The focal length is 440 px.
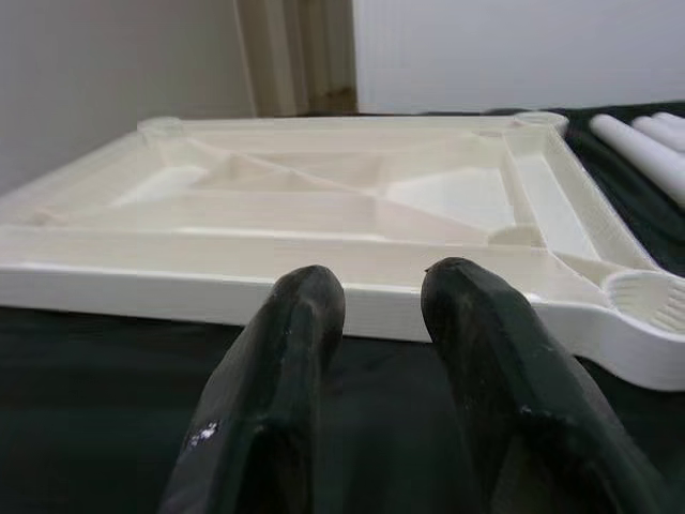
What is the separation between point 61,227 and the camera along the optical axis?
1.052 ft

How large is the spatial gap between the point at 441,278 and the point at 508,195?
0.28m

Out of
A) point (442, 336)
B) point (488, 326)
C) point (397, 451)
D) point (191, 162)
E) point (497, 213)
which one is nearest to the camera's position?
point (488, 326)

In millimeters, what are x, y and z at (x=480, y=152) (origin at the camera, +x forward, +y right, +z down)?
(398, 120, -95)

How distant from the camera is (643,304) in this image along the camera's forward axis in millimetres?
195

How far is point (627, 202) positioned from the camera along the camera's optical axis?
1.114 ft

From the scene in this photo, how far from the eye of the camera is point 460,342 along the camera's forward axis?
0.252 feet

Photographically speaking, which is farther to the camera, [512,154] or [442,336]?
[512,154]

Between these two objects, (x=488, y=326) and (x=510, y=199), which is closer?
(x=488, y=326)

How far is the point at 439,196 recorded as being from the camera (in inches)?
13.84

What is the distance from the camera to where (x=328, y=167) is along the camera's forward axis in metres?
0.38

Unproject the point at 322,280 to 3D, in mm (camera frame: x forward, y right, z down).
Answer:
(88, -5, 5)

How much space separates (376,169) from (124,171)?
0.24m

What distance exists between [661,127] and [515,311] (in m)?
0.50

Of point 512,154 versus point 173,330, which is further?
point 512,154

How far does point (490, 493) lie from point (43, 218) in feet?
1.20

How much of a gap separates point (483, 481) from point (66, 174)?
0.43 metres

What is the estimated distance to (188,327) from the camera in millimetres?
232

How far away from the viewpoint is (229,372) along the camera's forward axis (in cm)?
6.4

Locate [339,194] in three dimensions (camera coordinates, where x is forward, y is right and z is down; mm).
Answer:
(334, -7, -47)

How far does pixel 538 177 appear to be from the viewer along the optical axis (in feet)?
1.18

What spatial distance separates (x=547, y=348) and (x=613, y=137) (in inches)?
18.08

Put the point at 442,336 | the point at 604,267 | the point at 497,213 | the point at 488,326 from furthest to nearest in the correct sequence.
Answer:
the point at 497,213, the point at 604,267, the point at 442,336, the point at 488,326
